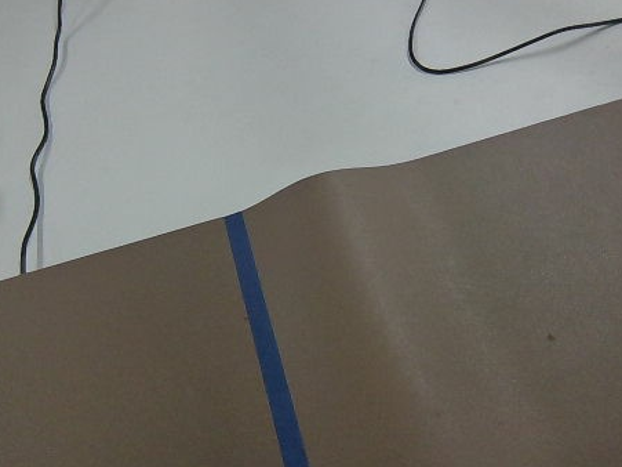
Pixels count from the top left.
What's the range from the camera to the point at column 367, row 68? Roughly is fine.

Looking through the camera, the point at column 367, row 68 is about 55 cm away.

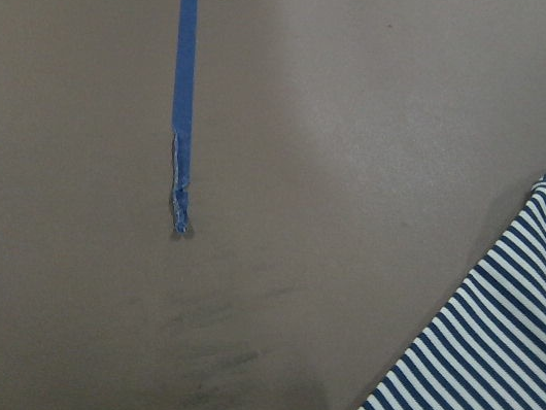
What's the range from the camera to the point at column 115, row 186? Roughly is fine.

Looking through the camera, the point at column 115, row 186 is about 22 cm away.

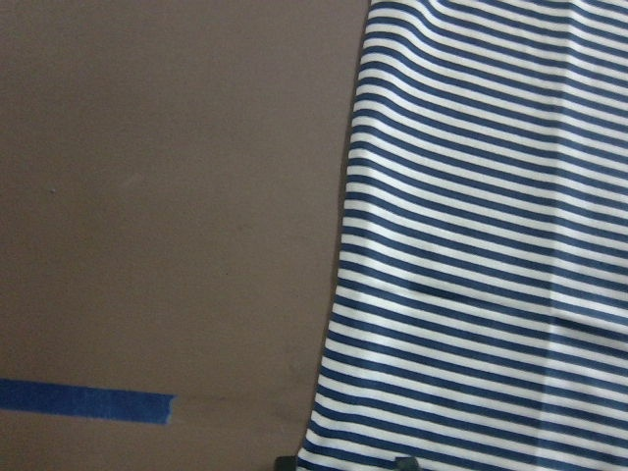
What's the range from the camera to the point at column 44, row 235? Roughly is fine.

Looking through the camera, the point at column 44, row 235 is about 17 cm away.

